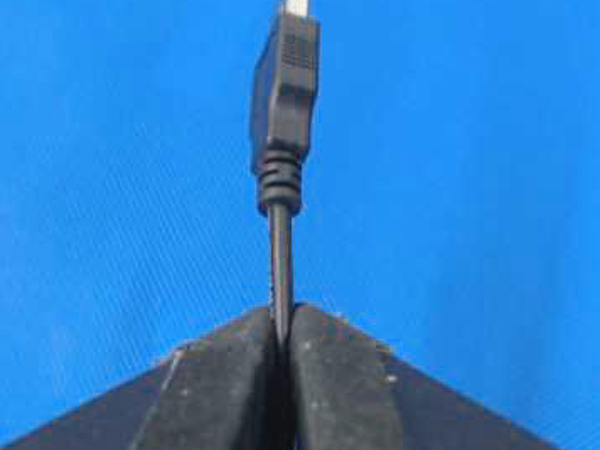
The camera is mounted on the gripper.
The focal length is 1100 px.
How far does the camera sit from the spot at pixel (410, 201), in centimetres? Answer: 25
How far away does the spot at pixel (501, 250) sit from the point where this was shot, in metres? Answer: 0.25
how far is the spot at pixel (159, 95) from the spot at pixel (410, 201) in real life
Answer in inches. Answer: 3
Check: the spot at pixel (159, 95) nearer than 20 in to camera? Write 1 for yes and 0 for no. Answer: 1
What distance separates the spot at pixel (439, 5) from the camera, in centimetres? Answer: 28
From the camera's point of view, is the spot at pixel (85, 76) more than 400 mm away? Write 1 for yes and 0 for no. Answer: 0
